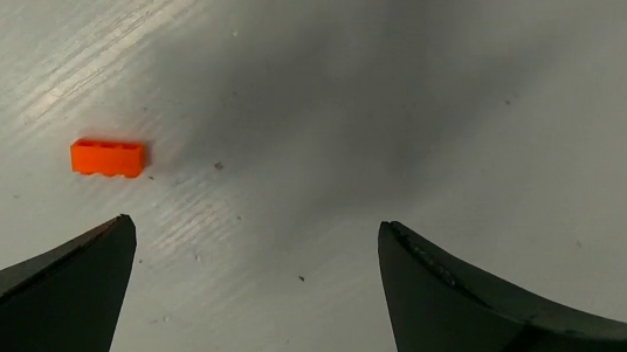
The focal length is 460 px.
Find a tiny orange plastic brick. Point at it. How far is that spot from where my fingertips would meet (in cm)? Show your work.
Where the fingertips would meet: pixel (254, 227), depth ≈ 14.9 cm
Tiny orange plastic brick: pixel (109, 158), depth ≈ 16.2 cm
Ahead = object depth - fingertip depth = 16.2 - 14.9 = 1.3 cm
Right of the fingertips ≈ -5.2 cm
Down from the fingertips ≈ -2.3 cm
Distance = √(ahead² + right² + down²) = √(1.3² + (-5.2)² + (-2.3)²) = 5.8 cm
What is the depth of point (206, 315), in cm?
19.6
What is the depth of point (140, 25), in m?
0.150
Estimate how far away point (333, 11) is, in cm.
14.9
